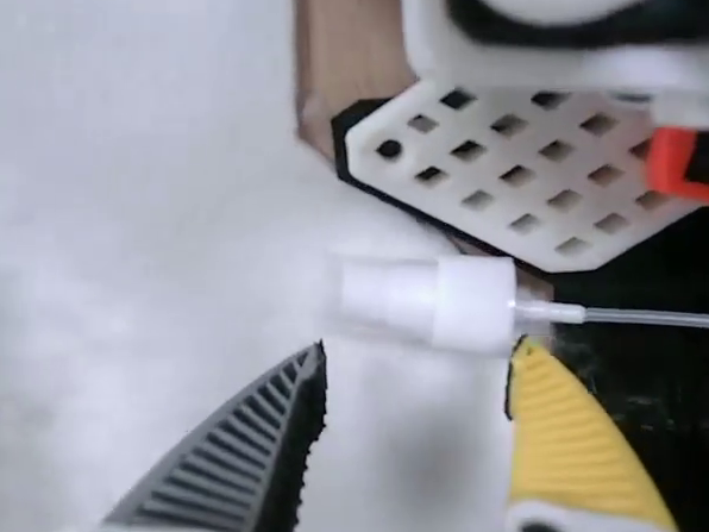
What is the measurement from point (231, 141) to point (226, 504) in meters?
0.091

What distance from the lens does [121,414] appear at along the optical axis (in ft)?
0.546

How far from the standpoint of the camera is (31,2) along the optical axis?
13.4 cm

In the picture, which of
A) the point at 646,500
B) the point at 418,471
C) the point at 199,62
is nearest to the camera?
the point at 646,500

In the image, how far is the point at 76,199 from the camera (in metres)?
0.148

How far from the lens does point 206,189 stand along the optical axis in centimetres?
14.5

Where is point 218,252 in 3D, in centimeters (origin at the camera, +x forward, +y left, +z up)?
(14.9, 3.8, 0.4)

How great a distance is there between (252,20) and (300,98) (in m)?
0.021

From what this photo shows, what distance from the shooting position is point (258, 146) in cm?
14.1

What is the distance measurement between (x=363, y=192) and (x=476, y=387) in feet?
0.215

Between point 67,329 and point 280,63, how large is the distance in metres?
0.099

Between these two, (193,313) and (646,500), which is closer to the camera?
(646,500)

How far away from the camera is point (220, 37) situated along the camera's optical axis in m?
0.134

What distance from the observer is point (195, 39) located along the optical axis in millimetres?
135

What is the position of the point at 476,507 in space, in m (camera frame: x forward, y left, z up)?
(0.167, -0.038, -0.075)

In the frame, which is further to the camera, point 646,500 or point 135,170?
point 135,170

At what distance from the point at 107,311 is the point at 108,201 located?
0.032 m

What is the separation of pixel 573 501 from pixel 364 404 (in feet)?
0.277

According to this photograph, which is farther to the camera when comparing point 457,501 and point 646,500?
point 457,501

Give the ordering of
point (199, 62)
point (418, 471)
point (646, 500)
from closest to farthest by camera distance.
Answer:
point (646, 500) < point (199, 62) < point (418, 471)

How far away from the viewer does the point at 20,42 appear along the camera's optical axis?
13.7cm

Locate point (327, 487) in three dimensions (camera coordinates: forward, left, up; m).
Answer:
(0.168, 0.008, -0.069)

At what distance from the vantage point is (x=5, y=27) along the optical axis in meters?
0.136
